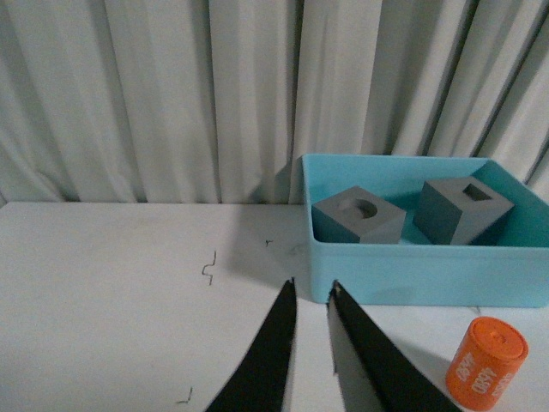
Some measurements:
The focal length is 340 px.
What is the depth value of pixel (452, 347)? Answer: roughly 38.2 cm
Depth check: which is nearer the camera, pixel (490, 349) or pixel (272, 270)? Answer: pixel (490, 349)
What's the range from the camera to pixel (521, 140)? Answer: roughly 54.5 cm
